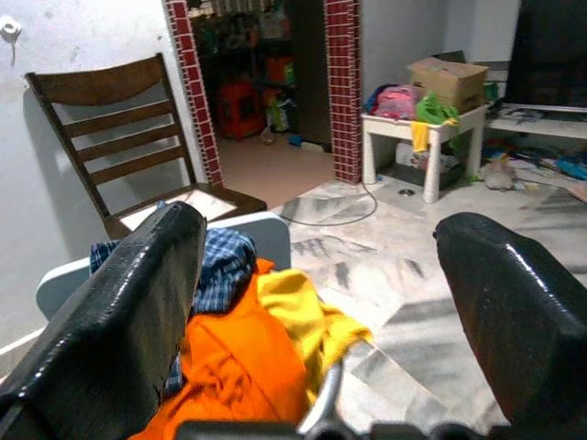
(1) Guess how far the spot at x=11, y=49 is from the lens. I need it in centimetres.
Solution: In camera coordinates, the spot at x=11, y=49 has a depth of 101.0 centimetres.
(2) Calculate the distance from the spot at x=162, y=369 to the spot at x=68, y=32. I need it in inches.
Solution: The direct distance between the spot at x=162, y=369 and the spot at x=68, y=32 works out to 52.4 inches.
